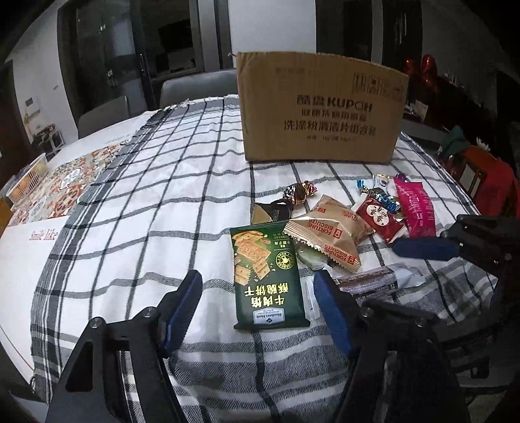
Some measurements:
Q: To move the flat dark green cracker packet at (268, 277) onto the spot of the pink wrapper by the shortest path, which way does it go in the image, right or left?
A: right
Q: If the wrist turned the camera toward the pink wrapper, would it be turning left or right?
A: right
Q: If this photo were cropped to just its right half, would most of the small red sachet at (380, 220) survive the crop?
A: yes
